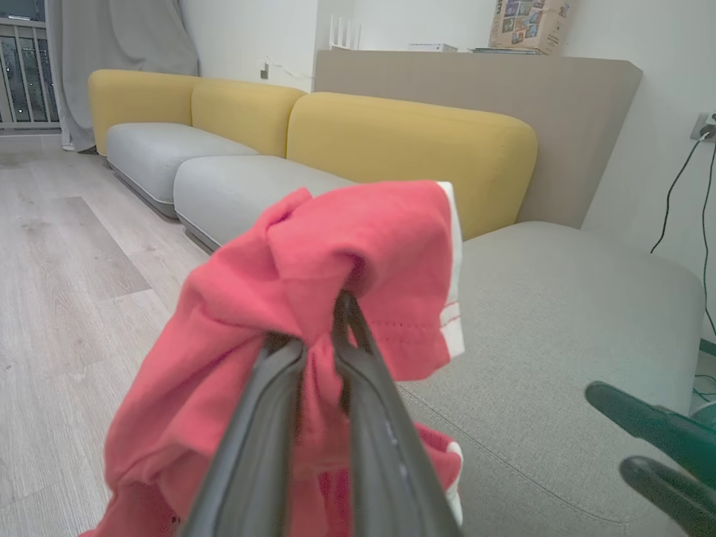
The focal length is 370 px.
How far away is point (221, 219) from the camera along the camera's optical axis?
1304 mm

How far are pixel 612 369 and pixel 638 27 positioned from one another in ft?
4.295

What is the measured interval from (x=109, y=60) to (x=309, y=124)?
2109 mm

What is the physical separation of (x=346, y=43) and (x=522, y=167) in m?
1.412

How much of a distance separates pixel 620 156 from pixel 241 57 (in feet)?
7.878

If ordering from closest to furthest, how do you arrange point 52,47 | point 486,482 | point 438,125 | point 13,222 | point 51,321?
point 486,482 → point 51,321 → point 438,125 → point 13,222 → point 52,47

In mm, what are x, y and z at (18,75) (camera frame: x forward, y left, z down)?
(2469, 2615, -1489)

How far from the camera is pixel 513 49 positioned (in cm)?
144.9

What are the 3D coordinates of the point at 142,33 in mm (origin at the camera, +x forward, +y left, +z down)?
(2658, 1702, -1865)

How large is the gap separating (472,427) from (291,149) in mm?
1705

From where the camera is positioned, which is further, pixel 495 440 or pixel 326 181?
pixel 326 181

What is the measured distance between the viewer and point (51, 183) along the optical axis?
2.001m

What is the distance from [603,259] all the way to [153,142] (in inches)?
76.32

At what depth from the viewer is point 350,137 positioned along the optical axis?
61.78 inches

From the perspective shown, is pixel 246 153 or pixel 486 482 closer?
pixel 486 482

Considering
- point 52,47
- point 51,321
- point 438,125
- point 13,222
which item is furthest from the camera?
point 52,47

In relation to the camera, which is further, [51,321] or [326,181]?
[326,181]

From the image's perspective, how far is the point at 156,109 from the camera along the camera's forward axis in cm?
235.0

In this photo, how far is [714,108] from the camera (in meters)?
1.152

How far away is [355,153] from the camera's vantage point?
156.8cm

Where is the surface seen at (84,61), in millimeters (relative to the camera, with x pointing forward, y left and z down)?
(2514, 2080, -1581)

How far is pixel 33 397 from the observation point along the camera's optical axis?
0.757 metres

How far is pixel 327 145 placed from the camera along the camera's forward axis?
168.1cm
